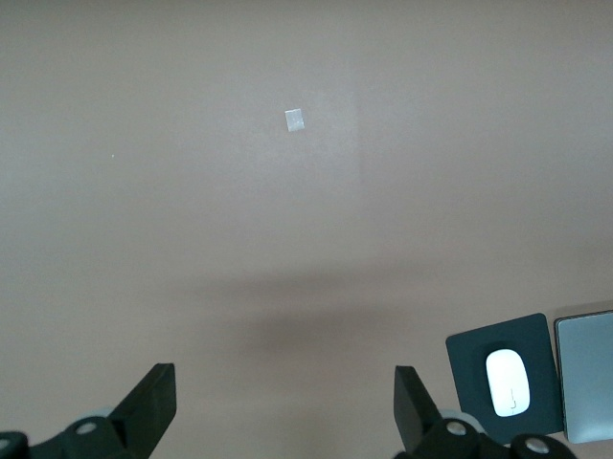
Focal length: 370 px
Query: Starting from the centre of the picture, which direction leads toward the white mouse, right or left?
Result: Right.
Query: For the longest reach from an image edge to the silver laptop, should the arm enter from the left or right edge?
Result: Left.
